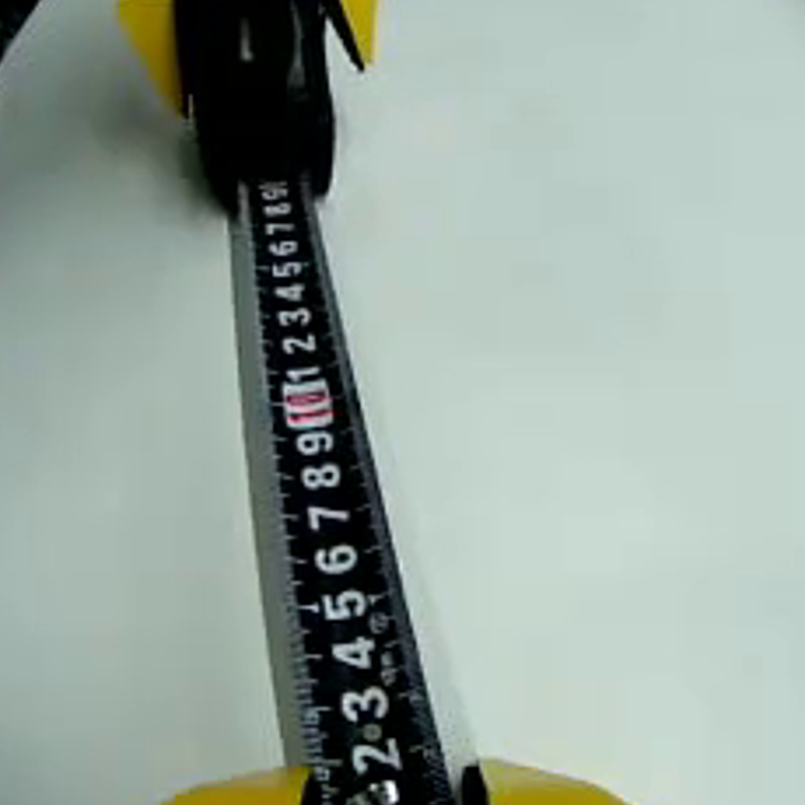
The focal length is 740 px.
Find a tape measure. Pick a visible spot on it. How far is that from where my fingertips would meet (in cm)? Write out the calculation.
Where the fingertips would meet: at (391, 762), depth: about 12.5 cm
Tape measure: at (337, 621), depth: about 13.5 cm
Ahead = object depth - fingertip depth = 13.5 - 12.5 = 1.0 cm
Right of the fingertips: about -1.0 cm
Down from the fingertips: about -2.5 cm
Total distance = sqrt(ahead^2 + right^2 + down^2) = sqrt(1.0^2 + (-1.0)^2 + (-2.5)^2) = 2.9 cm
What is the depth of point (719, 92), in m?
0.294
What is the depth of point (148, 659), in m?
0.145
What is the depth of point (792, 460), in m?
0.168
